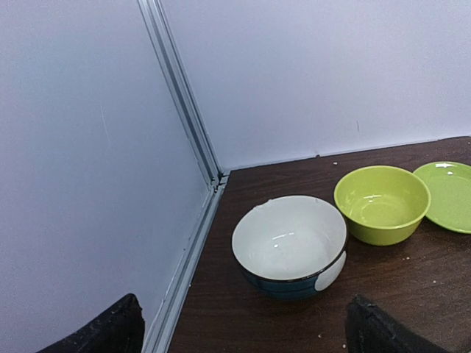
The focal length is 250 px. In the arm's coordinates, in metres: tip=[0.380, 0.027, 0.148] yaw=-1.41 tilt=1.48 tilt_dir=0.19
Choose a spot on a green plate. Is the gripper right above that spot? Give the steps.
Green plate: at (447, 179)
Spot straight below the gripper: below the picture
Error right in the picture ≈ 0.279 m
Error up in the picture ≈ 0.198 m
Picture right, in the arm's axes = (cos(yaw), sin(yaw)) = (cos(-1.41), sin(-1.41)) = (0.160, -0.987)
Picture up, in the arm's axes = (-sin(yaw), cos(yaw)) = (0.987, 0.160)
Move = error right × picture right + error up × picture up = 0.279 × (0.160, -0.987) + 0.198 × (0.987, 0.160) = (0.240, -0.244) m
Goal = tip + move = (0.380, 0.027) + (0.240, -0.244) = (0.620, -0.217) m
Length of the move = √(0.240² + (-0.244)²) = 0.342 m
Lined up (within 0.02 m)? 0.342 ≥ 0.02, so no
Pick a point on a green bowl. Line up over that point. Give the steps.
Green bowl: at (383, 201)
Spot straight below the gripper: below the picture
Error right in the picture ≈ 0.154 m
Error up in the picture ≈ 0.183 m
Picture right, in the arm's axes = (cos(yaw), sin(yaw)) = (cos(-1.41), sin(-1.41)) = (0.160, -0.987)
Picture up, in the arm's axes = (-sin(yaw), cos(yaw)) = (0.987, 0.160)
Move = error right × picture right + error up × picture up = 0.154 × (0.160, -0.987) + 0.183 × (0.987, 0.160) = (0.205, -0.123) m
Goal = tip + move = (0.380, 0.027) + (0.205, -0.123) = (0.585, -0.096) m
Length of the move = √(0.205² + (-0.123)²) = 0.239 m
Lined up before the move (within 0.02 m)? 0.239 ≥ 0.02, so no
